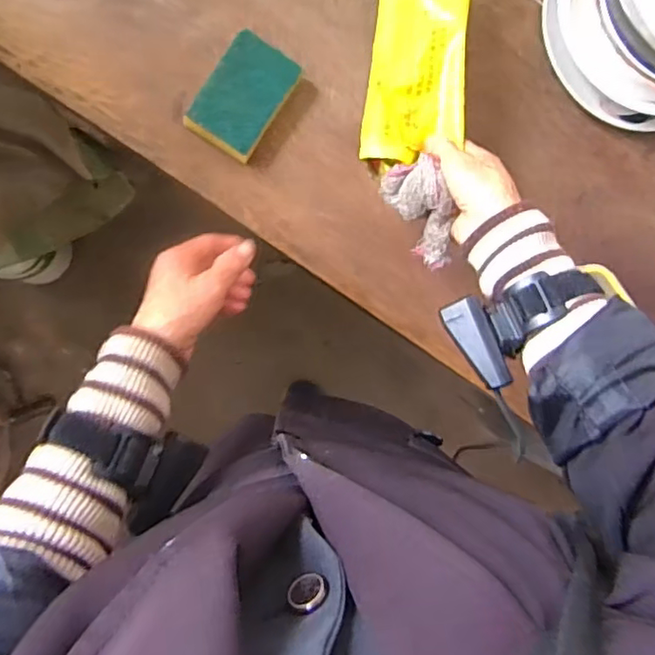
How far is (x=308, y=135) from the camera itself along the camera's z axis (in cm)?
56.3

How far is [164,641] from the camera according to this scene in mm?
187

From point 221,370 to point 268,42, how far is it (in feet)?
2.430

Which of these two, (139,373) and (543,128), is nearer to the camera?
(139,373)

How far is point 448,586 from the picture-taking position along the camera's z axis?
0.736 ft

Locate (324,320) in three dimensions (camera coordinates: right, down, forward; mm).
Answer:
(-7, -16, 1179)

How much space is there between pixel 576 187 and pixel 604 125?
75 millimetres

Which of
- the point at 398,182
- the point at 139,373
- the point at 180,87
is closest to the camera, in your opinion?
the point at 139,373

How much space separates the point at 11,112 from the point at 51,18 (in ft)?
1.353

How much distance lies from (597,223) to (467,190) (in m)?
0.218

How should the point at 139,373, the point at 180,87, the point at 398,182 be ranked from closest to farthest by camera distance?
the point at 139,373 → the point at 398,182 → the point at 180,87

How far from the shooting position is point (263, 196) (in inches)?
21.91

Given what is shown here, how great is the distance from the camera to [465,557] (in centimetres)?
23.7

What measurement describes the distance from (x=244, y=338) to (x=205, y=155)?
664mm

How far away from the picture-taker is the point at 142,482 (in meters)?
0.405

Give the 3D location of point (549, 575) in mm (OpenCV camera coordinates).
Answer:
(88, 98, 243)

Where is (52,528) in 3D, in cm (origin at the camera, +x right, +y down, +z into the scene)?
(-15.2, 11.0, 34.1)

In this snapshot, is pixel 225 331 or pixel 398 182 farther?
pixel 225 331

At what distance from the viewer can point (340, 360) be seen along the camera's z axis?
1.183 m

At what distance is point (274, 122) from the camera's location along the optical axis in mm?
558

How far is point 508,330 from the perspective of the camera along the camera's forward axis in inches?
16.62

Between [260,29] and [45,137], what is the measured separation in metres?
0.498

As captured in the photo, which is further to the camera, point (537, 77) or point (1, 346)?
point (1, 346)
